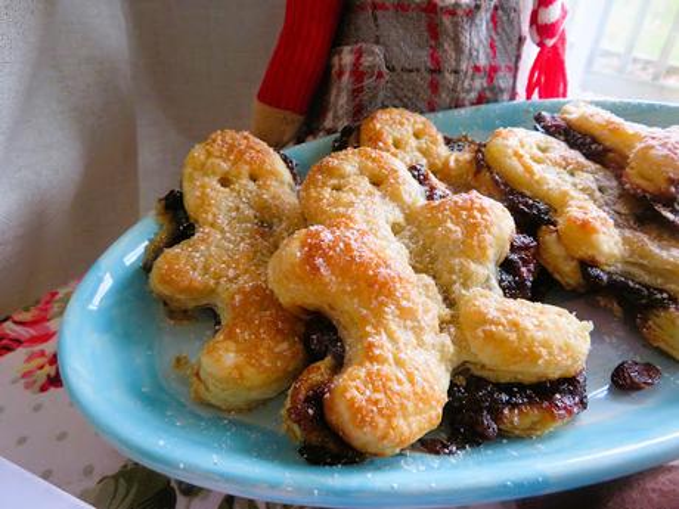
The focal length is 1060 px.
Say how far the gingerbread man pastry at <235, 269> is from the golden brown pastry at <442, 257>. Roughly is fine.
About 6 centimeters
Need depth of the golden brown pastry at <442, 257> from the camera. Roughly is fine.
About 30 centimeters
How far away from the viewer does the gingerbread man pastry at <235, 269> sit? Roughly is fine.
About 31 centimeters
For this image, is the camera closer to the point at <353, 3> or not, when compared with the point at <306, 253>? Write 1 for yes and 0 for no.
0
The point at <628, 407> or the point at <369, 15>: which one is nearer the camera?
The point at <628, 407>
